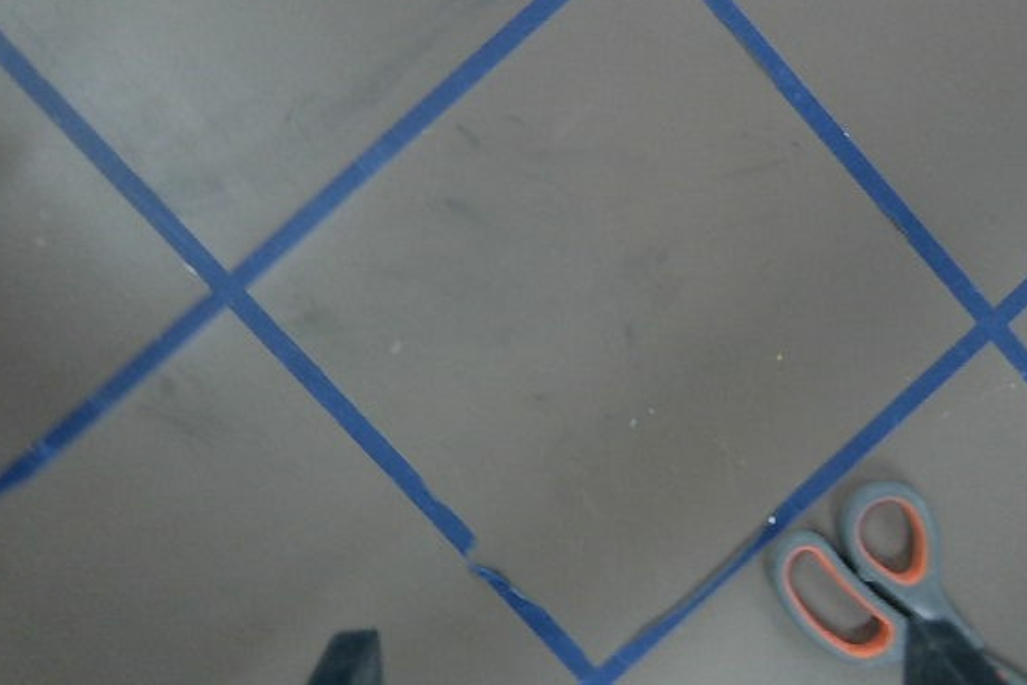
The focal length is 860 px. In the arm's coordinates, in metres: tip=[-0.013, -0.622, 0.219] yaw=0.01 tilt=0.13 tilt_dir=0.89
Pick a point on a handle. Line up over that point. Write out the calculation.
Handle: pixel (879, 645)
Where the gripper would land: (565, 463)
Offset right in the picture ≈ 0.139 m
Offset up in the picture ≈ -0.087 m
Picture right, in the arm's axes = (cos(yaw), sin(yaw)) = (cos(0.01), sin(0.01)) = (1.000, 0.010)
Picture up, in the arm's axes = (-sin(yaw), cos(yaw)) = (-0.010, 1.000)
Move = offset right × picture right + offset up × picture up = 0.139 × (1.000, 0.010) + (-0.087) × (-0.010, 1.000) = (0.140, -0.086) m
New position = tip + move = (-0.013, -0.622) + (0.140, -0.086) = (0.127, -0.708) m
Distance to move = √(0.140² + (-0.086)²) = 0.164 m
Lined up already (within 0.02 m)? 0.164 ≥ 0.02, so no
